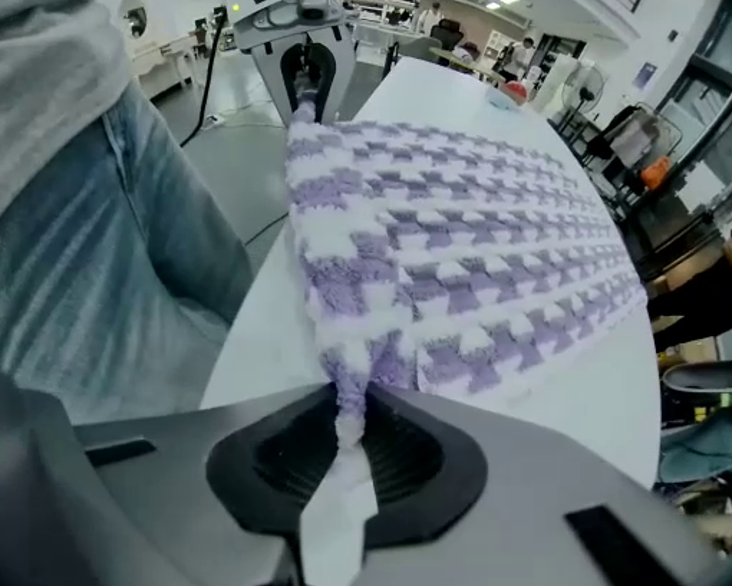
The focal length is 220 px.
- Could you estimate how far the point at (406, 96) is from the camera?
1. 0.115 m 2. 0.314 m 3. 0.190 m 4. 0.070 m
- 2. 0.314 m
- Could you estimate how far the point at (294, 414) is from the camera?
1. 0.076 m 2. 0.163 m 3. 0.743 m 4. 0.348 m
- 1. 0.076 m
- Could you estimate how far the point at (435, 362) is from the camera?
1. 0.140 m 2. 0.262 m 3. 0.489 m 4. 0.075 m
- 1. 0.140 m
